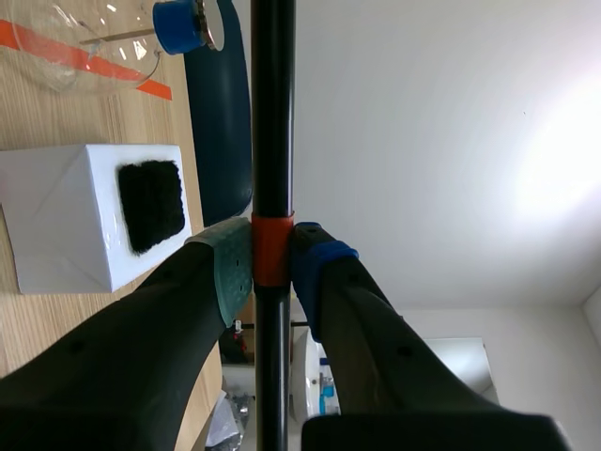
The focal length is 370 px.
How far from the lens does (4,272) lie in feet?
0.884

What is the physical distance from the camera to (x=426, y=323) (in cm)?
256.7

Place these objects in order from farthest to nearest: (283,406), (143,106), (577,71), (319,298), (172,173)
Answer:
1. (577,71)
2. (143,106)
3. (172,173)
4. (283,406)
5. (319,298)

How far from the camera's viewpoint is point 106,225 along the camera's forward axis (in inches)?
10.56

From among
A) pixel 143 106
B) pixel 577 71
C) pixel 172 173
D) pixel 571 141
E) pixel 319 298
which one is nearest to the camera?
pixel 319 298

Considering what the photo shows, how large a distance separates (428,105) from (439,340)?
67.46 inches

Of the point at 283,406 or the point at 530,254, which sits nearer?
the point at 283,406

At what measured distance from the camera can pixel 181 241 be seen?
0.388m

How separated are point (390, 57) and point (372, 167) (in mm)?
481

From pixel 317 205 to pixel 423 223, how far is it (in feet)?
1.855

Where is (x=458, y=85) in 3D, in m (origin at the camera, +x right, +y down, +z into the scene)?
(0.557, -0.506, 1.334)

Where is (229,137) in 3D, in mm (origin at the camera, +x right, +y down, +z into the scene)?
(-146, -162, 696)

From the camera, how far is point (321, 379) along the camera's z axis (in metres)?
2.368

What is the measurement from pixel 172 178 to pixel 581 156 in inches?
70.48

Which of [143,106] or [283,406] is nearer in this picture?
[283,406]

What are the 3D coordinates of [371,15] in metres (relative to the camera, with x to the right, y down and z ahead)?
(0.209, -0.670, 1.173)

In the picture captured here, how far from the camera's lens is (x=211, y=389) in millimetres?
642

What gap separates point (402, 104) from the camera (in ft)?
4.571

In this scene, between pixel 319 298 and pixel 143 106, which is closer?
pixel 319 298

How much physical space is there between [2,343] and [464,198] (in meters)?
1.800

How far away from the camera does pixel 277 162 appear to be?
111mm

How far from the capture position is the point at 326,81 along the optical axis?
1.329m

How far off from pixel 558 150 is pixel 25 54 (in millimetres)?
1802
